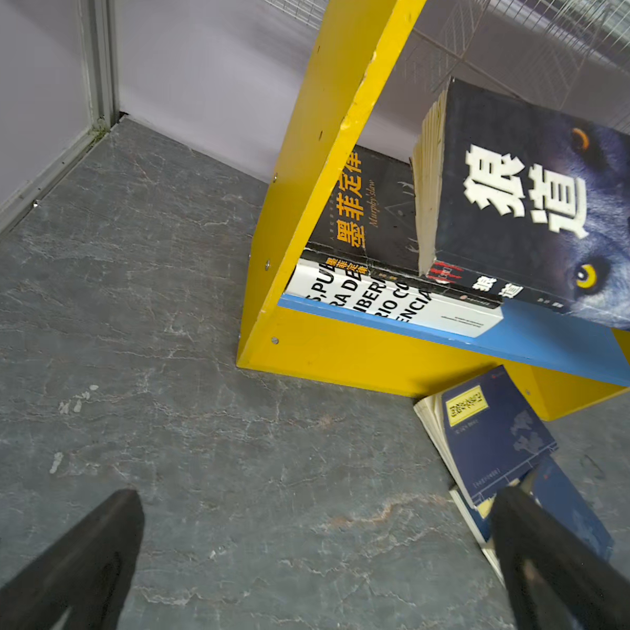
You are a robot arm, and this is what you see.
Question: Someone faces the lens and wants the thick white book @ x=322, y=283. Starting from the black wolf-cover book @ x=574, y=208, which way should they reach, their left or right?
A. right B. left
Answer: A

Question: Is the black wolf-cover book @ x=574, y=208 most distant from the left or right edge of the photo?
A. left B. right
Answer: A

